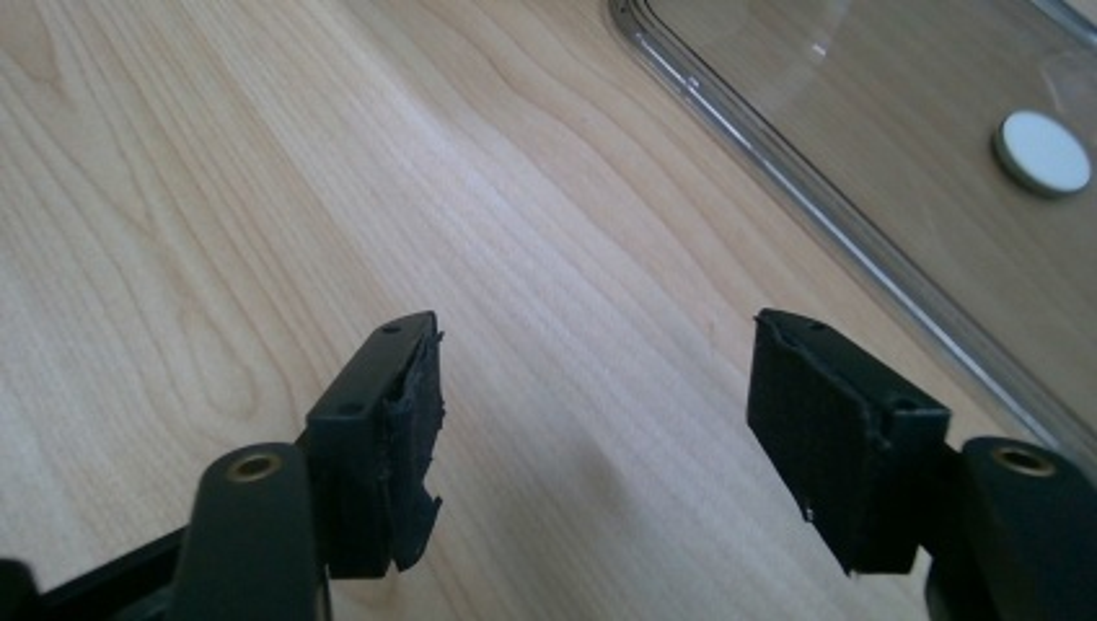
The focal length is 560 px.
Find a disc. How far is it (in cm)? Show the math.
Location: (1043, 153)
Opposite edges: (1001, 123), (1082, 187)
Apparent span = sqrt((1082 - 1001)^2 + (187 - 123)^2) = 103 px
True span: about 3.6 cm
Depth = focal length * true span / apparent span = 560 * 3.6 / 103 = 19.6 cm
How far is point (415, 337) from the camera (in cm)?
8.8
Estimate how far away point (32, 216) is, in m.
0.13
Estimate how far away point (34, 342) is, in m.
0.12
